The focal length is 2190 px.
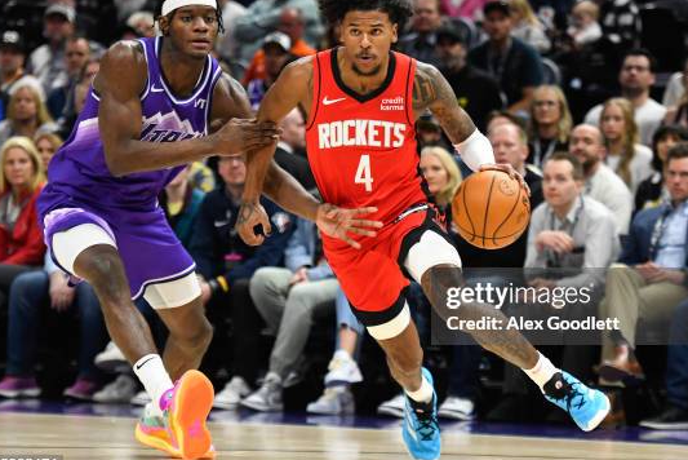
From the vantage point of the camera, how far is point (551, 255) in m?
12.6

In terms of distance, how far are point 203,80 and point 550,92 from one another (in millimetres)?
5775

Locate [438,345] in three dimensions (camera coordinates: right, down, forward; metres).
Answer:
(0.57, 0.70, 13.27)

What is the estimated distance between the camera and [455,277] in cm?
875

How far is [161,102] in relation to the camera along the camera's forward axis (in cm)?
934

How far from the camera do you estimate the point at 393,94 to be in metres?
9.00

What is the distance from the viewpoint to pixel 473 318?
28.4ft

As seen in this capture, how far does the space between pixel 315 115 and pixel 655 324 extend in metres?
3.82

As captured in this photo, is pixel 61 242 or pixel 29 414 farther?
pixel 29 414

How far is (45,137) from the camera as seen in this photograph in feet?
50.0

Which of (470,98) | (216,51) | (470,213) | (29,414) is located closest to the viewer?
(470,213)

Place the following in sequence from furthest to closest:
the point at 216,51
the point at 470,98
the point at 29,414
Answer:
the point at 216,51, the point at 470,98, the point at 29,414

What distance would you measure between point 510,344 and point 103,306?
1.68 meters

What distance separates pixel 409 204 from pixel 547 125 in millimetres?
5863

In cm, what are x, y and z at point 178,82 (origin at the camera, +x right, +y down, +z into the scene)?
(-71, -63, 939)

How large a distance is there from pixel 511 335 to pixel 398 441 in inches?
92.9

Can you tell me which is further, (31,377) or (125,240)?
(31,377)

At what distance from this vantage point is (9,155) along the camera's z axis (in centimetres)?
1460

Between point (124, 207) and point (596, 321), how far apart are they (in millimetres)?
3543

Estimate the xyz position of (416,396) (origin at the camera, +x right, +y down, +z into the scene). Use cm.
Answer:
(32, 73, 964)

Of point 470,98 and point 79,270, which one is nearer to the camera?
point 79,270

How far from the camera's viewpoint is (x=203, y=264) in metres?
14.2

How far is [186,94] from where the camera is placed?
9.44m
